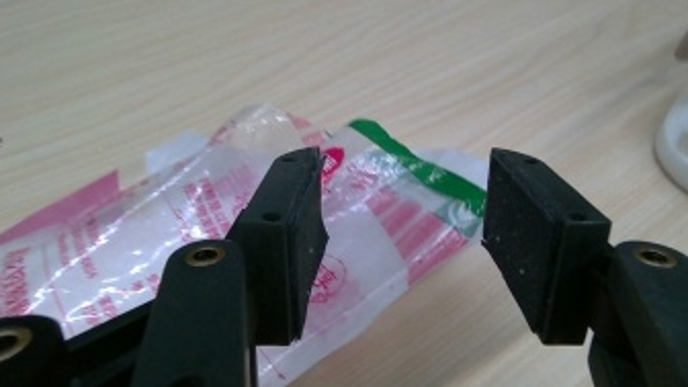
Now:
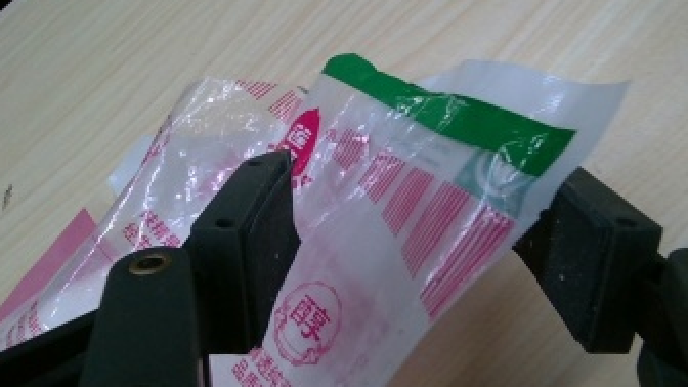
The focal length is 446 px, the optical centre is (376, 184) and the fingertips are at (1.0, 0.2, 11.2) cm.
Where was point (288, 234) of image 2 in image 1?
[319, 231]
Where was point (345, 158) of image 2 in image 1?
[357, 184]
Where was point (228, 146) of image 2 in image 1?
[271, 154]
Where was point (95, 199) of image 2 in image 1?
[98, 171]
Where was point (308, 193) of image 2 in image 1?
[327, 200]
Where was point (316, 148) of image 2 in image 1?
[337, 173]
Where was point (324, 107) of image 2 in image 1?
[348, 149]
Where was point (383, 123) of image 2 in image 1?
[389, 170]
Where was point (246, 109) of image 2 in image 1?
[288, 133]
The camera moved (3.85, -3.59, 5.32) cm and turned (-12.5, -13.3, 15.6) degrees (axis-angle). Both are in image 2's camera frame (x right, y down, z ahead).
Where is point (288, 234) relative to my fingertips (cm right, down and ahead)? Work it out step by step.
Same point in image 1: (319, 231)
Lens distortion: small
Without the rotation = (319, 231) rotated by (12.5, 13.3, -15.6) degrees = (424, 134)
Shift in x = 424 - 288 = 136 px
Pixels from centre = 424 - 376 = 48 px
Depth = (focal length * move right - pixels from centre * move ahead) / shift = (446 * 3.85 - 48 * 5.32) / 136 = (1717.1 - 255.36) / 136 = 1461.74 / 136 = 10.7 cm
Right of the camera = (x - centre x) * depth / focal length = (288 - 376) * 10.7 / 446 = -2.1 cm
Down from the camera = (y - centre y) * depth / focal length = (234 - 184) * 10.7 / 446 = 1.2 cm
Offset = (right, down, depth) - fingertips = (-2.1, 1.2, 10.7) - (1.0, 0.2, 11.2) = (-3.1, 1.0, -0.5) cm
Between the fingers? maybe
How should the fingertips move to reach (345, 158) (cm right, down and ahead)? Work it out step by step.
Same point in image 1: (357, 184)
Lens distortion: small
Without the rotation = (357, 184) rotated by (12.5, 13.3, -15.6) degrees = (449, 76)
Shift in x = 449 - 345 = 104 px
Pixels from centre = 449 - 376 = 73 px
Depth = (focal length * move right - pixels from centre * move ahead) / shift = (446 * 3.85 - 73 * 5.32) / 104 = (1717.1 - 388.36) / 104 = 1328.74 / 104 = 12.8 cm
Right of the camera = (x - centre x) * depth / focal length = (345 - 376) * 12.8 / 446 = -0.9 cm
Down from the camera = (y - centre y) * depth / focal length = (158 - 184) * 12.8 / 446 = -0.7 cm
Offset = (right, down, depth) - fingertips = (-0.9, -0.7, 12.8) - (1.0, 0.2, 11.2) = (-1.9, -0.9, 1.6) cm
Between the fingers? no
